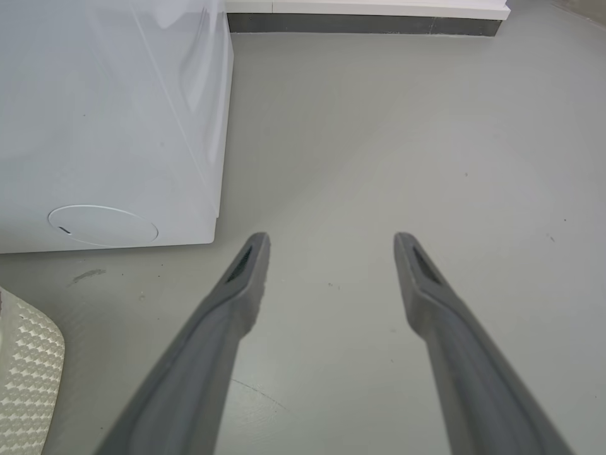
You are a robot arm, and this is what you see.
pixel (x=128, y=316) camera range = 432mm
depth to pixel (x=142, y=151) = 284mm
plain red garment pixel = not in this picture
